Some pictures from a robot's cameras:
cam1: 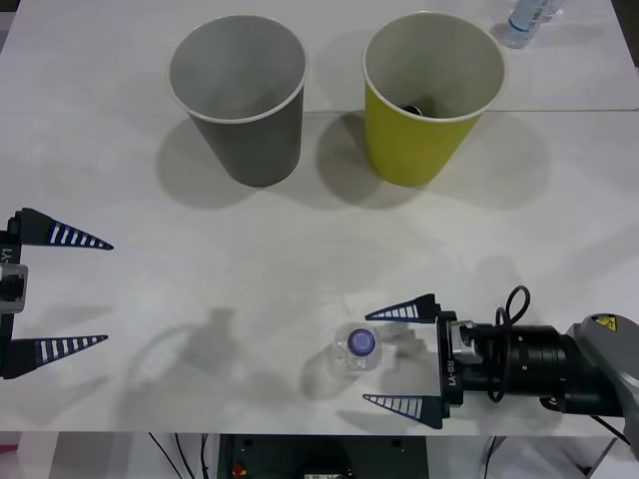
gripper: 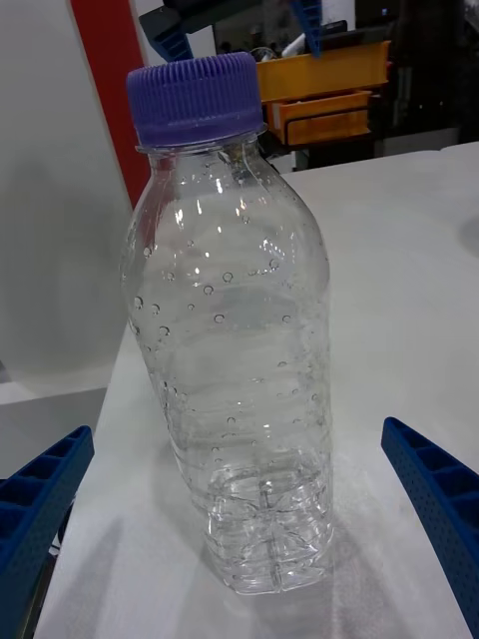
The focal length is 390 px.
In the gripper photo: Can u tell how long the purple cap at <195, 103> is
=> around 2.9cm
